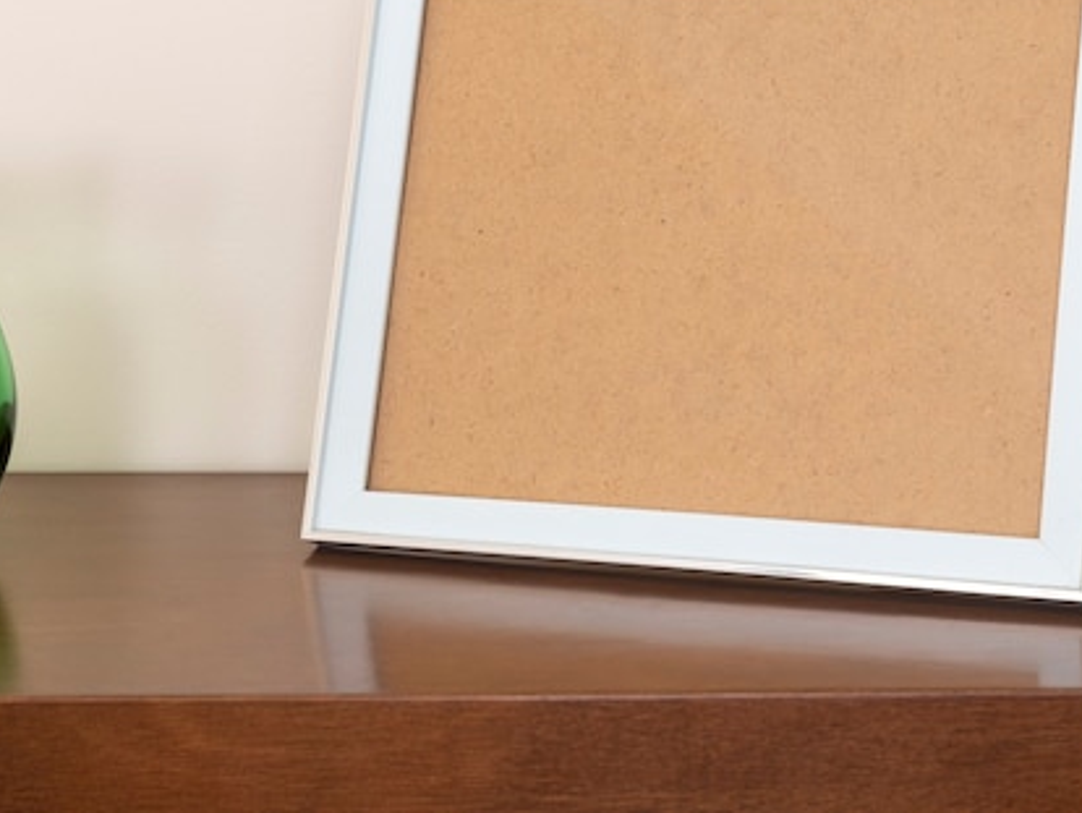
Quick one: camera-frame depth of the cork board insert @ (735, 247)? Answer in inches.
49.7

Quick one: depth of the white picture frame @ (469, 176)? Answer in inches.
51.1

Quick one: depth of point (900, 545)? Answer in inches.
47.6

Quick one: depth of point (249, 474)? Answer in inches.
56.1

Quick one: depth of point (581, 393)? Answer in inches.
49.9

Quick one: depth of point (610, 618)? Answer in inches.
46.2

